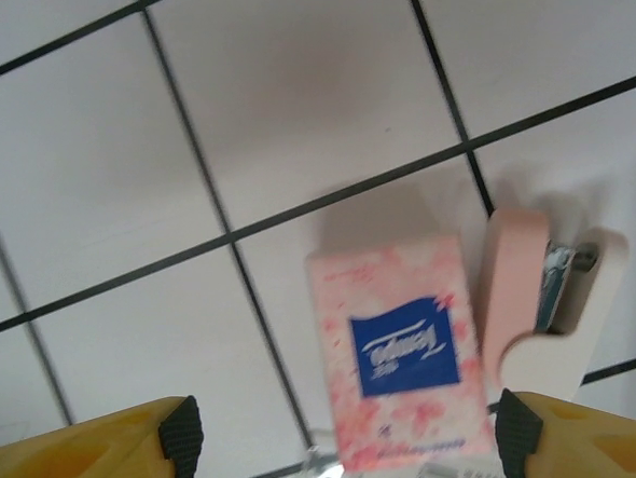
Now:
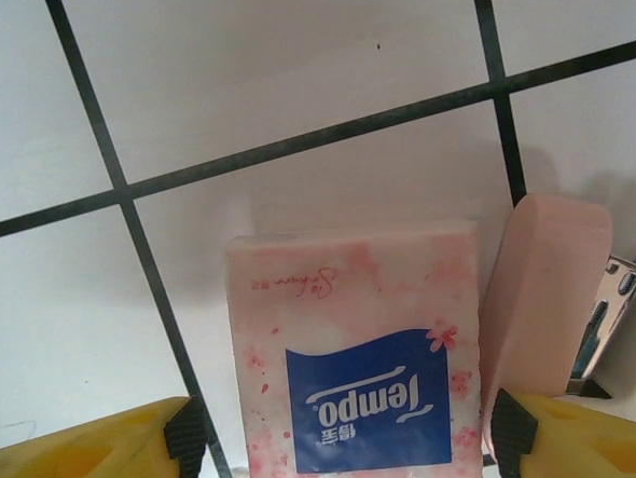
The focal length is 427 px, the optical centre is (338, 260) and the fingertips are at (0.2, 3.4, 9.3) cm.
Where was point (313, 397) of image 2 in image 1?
[366, 346]
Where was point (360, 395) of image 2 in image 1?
[397, 342]
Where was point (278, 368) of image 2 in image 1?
[344, 329]
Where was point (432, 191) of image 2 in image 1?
[432, 214]
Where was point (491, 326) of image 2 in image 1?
[478, 294]
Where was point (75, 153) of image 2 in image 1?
[200, 213]
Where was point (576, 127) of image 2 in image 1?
[523, 165]
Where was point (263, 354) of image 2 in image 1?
[334, 321]
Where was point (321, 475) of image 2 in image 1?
[378, 397]
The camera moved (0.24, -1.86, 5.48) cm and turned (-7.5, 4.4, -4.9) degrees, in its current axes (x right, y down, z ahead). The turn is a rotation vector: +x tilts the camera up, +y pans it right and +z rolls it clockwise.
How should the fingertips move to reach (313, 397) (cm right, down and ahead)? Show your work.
Same point in image 1: (366, 346)
Lens distortion: small
Corrected for the turn = (366, 346) rotated by (7.5, -4.4, 4.9) degrees = (328, 290)
Disparity in y = 290 − 397 = -107 px
Pixels from centre = 290 − 260 = 30 px
Depth = (focal length × move down − pixels from centre × move ahead) / disparity = (427 × (-1.86) − 30 × 5.48) / (-107) = (-794.22 − 164.4) / (-107) = -958.62 / (-107) = 9.0 cm
Right of the camera = (x − centre x) × depth / focal length = (313 − 338) × 9.0 / 427 = -0.5 cm
Down from the camera = (y − centre y) × depth / focal length = (397 − 260) × 9.0 / 427 = 2.9 cm
Offset = (right, down, depth) − fingertips = (-0.5, 2.9, 9.0) − (0.2, 3.4, 9.3) = (-0.7, -0.5, -0.3) cm
If I closed now, would that point be between the fingertips? yes
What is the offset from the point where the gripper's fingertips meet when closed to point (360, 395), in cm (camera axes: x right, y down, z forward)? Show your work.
Same point in image 1: (397, 342)
Lens distortion: small
Corrected for the turn = (397, 342) rotated by (7.5, -4.4, 4.9) degrees = (358, 288)
Disparity in y = 288 − 395 = -107 px
Pixels from centre = 288 − 260 = 28 px
Depth = (focal length × move down − pixels from centre × move ahead) / disparity = (427 × (-1.86) − 28 × 5.48) / (-107) = (-794.22 − 153.44) / (-107) = -947.66 / (-107) = 8.9 cm
Right of the camera = (x − centre x) × depth / focal length = (360 − 338) × 8.9 / 427 = 0.5 cm
Down from the camera = (y − centre y) × depth / focal length = (395 − 260) × 8.9 / 427 = 2.8 cm
Offset = (right, down, depth) − fingertips = (0.5, 2.8, 8.9) − (0.2, 3.4, 9.3) = (0.3, -0.6, -0.4) cm
If I closed now, would that point be between the fingertips? yes
